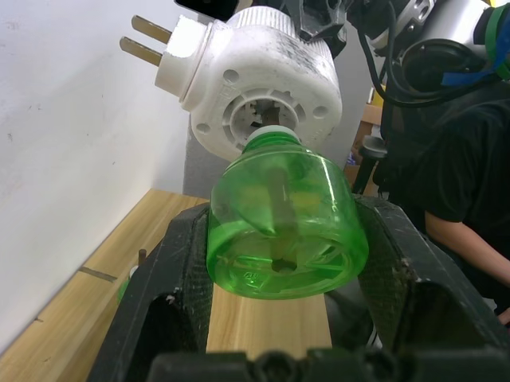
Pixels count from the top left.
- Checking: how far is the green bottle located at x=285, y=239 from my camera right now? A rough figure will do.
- 7 centimetres.
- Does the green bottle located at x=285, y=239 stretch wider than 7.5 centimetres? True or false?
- False.
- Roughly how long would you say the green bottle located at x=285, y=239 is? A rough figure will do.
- 6 centimetres.
